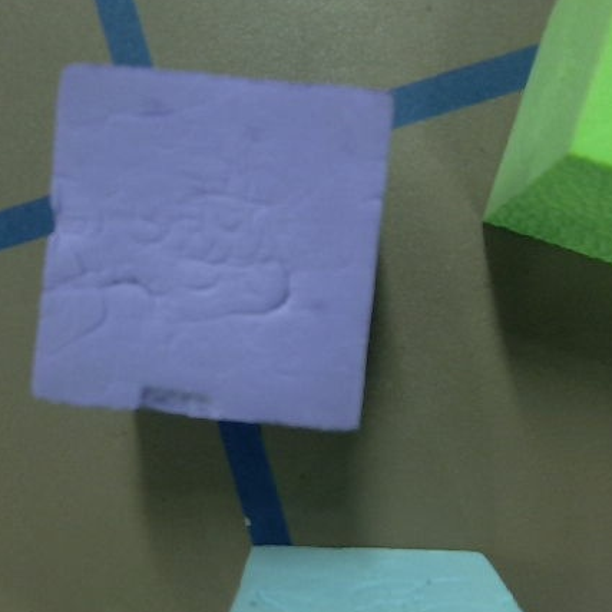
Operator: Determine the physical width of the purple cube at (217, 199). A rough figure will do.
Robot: 57mm
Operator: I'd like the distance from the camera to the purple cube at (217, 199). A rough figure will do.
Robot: 116mm
